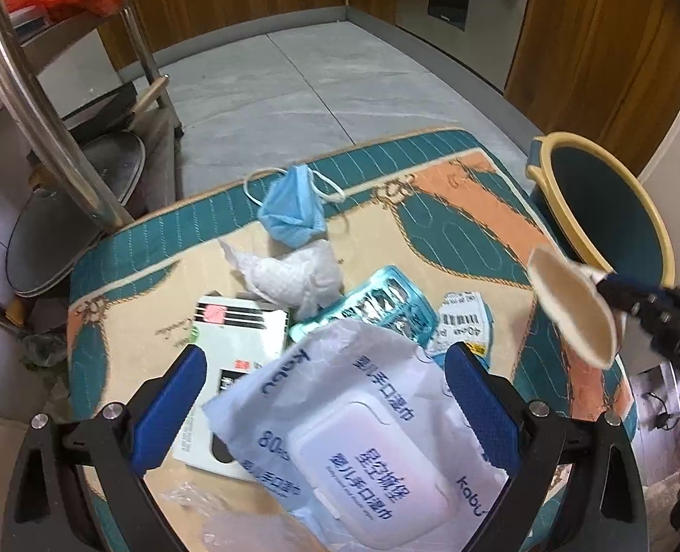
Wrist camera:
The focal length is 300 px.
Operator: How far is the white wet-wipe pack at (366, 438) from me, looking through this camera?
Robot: 140 mm
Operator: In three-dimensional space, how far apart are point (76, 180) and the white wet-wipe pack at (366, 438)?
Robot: 314 mm
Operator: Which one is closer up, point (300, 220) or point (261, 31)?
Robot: point (300, 220)
